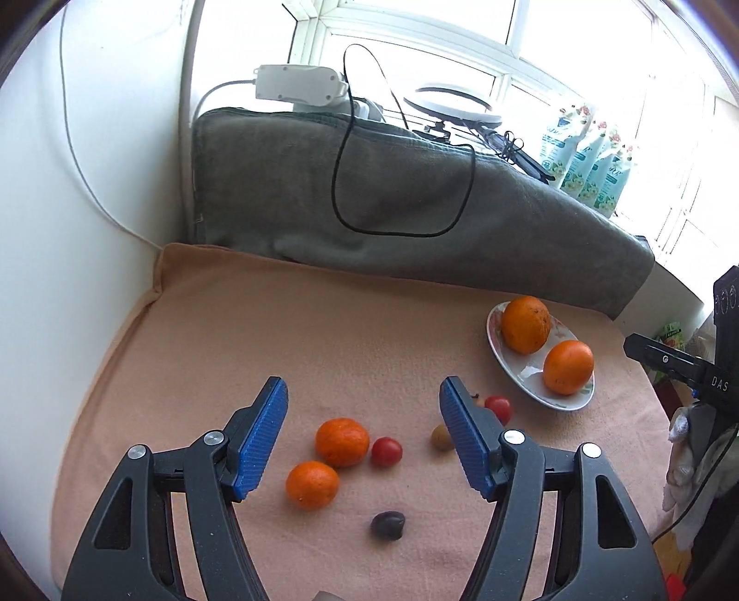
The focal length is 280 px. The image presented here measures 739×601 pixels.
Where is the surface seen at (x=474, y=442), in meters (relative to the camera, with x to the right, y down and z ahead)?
(0.033, 0.041, 0.074)

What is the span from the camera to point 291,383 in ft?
0.80

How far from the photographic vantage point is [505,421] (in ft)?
0.77

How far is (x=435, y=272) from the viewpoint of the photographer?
1.180 feet

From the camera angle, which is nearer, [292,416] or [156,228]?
[292,416]

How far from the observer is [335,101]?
25.0cm

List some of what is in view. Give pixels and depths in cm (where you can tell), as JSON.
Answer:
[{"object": "white wall", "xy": [69, 231]}, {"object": "black cable", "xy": [406, 234]}, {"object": "flowered white plate", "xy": [531, 375], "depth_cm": 30.1}, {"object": "dark plum", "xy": [388, 525], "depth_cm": 15.4}]

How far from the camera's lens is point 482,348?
32.5cm

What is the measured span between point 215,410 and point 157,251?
0.703 feet

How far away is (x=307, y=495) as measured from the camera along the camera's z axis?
0.15 meters

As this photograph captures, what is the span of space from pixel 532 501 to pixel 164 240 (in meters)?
0.40

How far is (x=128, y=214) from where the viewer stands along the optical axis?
205 millimetres

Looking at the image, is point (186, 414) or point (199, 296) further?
point (199, 296)

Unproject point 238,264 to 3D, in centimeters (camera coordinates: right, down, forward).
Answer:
(-16.0, -5.4, 33.4)

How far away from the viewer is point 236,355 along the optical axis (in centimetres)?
25.2

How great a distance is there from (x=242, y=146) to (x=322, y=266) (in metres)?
0.18

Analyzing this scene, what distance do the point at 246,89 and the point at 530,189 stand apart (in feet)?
1.31

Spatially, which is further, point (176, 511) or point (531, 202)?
point (531, 202)
